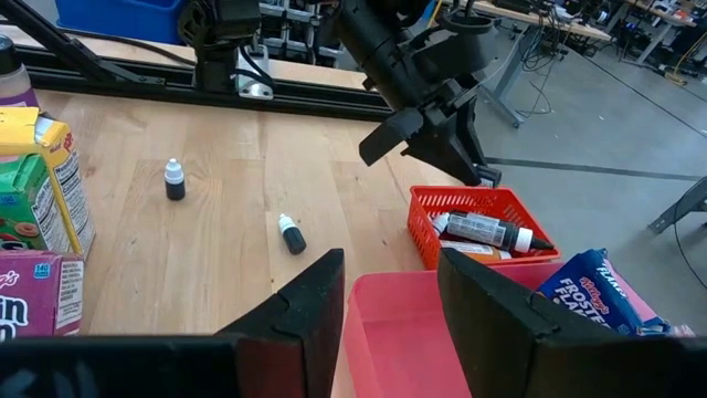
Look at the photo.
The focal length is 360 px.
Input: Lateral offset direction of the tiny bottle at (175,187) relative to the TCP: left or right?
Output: Left.
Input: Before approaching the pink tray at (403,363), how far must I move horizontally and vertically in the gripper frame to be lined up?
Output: 1.3 inches to the right / 7.6 inches down.
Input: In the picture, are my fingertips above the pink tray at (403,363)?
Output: Yes.
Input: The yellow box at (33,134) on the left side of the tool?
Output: Yes.
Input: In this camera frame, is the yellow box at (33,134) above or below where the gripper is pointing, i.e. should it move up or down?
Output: Up.
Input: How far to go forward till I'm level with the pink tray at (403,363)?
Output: 6.0 inches.
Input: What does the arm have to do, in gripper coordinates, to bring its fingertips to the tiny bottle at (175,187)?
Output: 7.8 inches to the left / 2.4 inches down / 10.1 inches forward.
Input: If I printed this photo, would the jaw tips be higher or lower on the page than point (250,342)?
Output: Higher.
